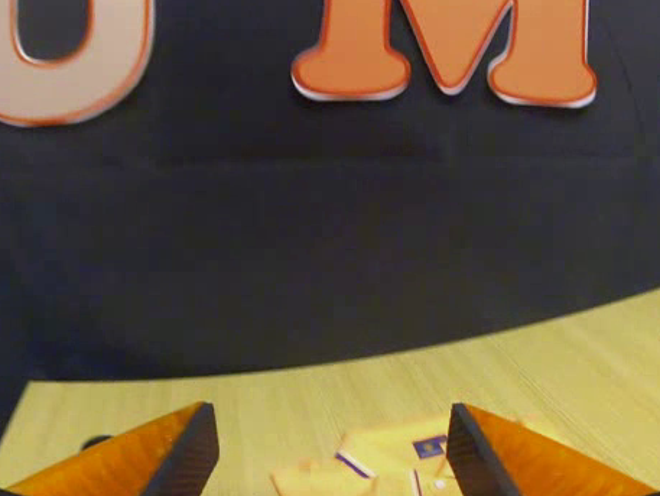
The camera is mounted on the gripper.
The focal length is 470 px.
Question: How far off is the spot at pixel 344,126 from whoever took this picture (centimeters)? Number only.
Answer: 48.3

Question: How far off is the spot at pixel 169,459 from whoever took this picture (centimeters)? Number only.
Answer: 11.2

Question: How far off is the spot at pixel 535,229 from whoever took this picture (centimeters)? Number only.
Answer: 59.6

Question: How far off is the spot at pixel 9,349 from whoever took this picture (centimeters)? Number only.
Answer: 52.2

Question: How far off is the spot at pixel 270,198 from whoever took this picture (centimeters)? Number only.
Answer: 50.8

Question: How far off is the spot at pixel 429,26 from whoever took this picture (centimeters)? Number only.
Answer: 43.3

